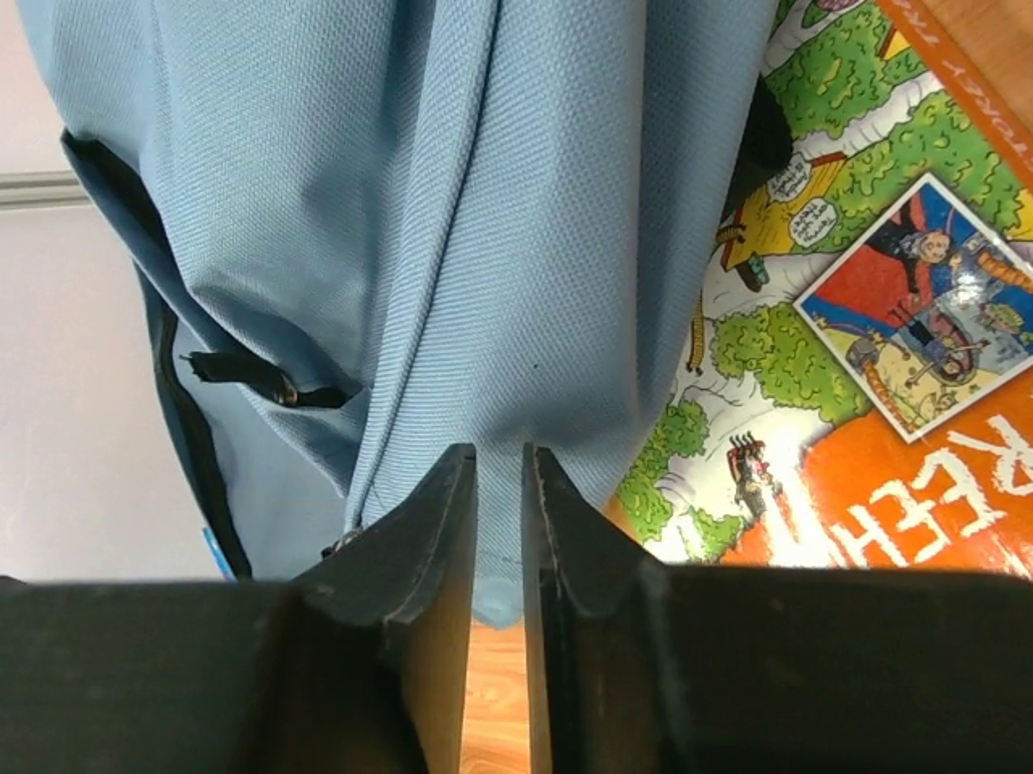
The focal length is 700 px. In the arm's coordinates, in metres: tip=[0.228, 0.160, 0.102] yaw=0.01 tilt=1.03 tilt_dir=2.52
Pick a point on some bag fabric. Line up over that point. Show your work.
Bag fabric: pixel (467, 210)
Where the gripper would land: (495, 458)
Gap right in the image ≈ 0.007 m (measured parallel to the ground, though from here the point appears left of the landing spot)
Gap up in the image ≈ 0.054 m
Image right, in the arm's axes = (cos(yaw), sin(yaw)) = (cos(0.01), sin(0.01)) = (1.000, 0.010)
Image up, in the arm's axes = (-sin(yaw), cos(yaw)) = (-0.010, 1.000)
Move = gap right * image right + gap up * image up = 0.007 * (1.000, 0.010) + 0.054 * (-0.010, 1.000) = (0.006, 0.054) m
Target = tip + move = (0.228, 0.160) + (0.006, 0.054) = (0.234, 0.214) m
Length of the move = sqrt(0.006^2 + 0.054^2) = 0.054 m
Lined up to begin with (within 0.02 m)? 0.054 >= 0.02, so no
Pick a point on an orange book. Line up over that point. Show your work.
Orange book: pixel (985, 403)
Where the gripper would land: (495, 458)
Gap right in the image ≈ 0.069 m
Gap up in the image ≈ 0.019 m
Image right, in the arm's axes = (cos(yaw), sin(yaw)) = (cos(0.01), sin(0.01)) = (1.000, 0.010)
Image up, in the arm's axes = (-sin(yaw), cos(yaw)) = (-0.010, 1.000)
Move = gap right * image right + gap up * image up = 0.069 * (1.000, 0.010) + 0.019 * (-0.010, 1.000) = (0.069, 0.020) m
Target = tip + move = (0.228, 0.160) + (0.069, 0.020) = (0.297, 0.180) m
Length of the move = sqrt(0.069^2 + 0.020^2) = 0.072 m
Lined up to begin with (within 0.02 m)? 0.072 >= 0.02, so no
